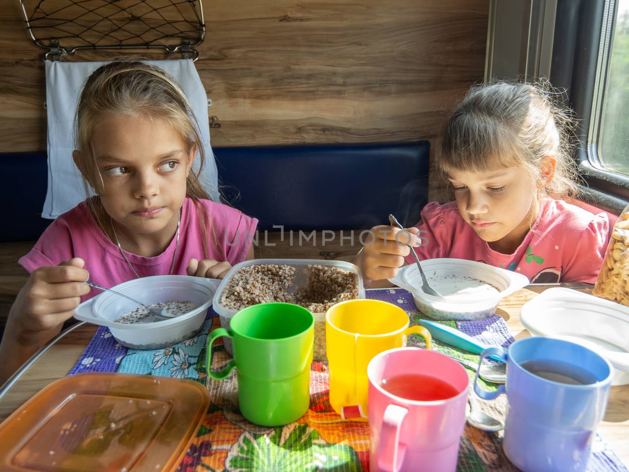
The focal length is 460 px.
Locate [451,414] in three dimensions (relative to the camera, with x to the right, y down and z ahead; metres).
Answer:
(0.14, 0.18, 0.47)

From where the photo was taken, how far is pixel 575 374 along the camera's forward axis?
1.83 ft

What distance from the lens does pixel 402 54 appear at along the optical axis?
208 centimetres

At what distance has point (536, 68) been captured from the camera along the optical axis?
1.79 metres

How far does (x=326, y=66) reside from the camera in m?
2.08

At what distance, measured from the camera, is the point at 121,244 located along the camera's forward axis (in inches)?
54.4

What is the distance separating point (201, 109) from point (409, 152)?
0.93 metres

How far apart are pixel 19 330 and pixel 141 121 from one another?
565 millimetres

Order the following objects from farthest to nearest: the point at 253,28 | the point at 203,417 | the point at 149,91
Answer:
the point at 253,28
the point at 149,91
the point at 203,417

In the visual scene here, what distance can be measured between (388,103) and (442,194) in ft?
1.68

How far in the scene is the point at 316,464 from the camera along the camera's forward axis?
556 millimetres

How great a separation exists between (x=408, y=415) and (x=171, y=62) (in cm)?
190

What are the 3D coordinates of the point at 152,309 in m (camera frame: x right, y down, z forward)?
(-0.32, 0.15, 0.93)

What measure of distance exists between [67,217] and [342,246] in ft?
4.23

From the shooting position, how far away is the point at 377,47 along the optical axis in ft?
6.78

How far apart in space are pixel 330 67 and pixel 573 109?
102 centimetres

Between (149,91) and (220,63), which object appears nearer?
(149,91)

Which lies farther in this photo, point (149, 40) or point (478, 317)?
point (149, 40)

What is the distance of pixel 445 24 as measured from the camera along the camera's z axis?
205 cm

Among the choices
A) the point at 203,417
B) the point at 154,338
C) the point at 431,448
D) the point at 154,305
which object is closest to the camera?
the point at 431,448

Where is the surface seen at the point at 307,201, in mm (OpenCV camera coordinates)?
(-31, -159, 2097)

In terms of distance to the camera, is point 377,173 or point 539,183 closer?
point 539,183

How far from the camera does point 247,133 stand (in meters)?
2.14
